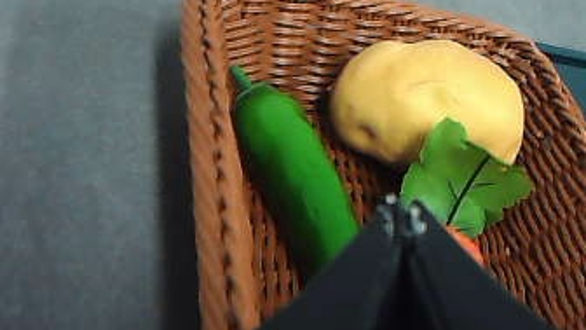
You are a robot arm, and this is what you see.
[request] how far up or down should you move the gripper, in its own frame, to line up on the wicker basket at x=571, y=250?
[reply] Move 5.1 inches down.
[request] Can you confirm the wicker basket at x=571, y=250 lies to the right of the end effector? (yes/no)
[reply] yes
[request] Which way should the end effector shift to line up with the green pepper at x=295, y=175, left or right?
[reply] Confirmed: left.
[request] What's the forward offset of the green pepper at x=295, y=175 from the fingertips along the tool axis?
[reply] 6.4 inches ahead.
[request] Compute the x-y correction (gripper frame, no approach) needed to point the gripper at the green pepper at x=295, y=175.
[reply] The gripper should go 1.7 inches left and 3.1 inches down.
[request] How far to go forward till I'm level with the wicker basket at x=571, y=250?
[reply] The wicker basket at x=571, y=250: 7.5 inches.
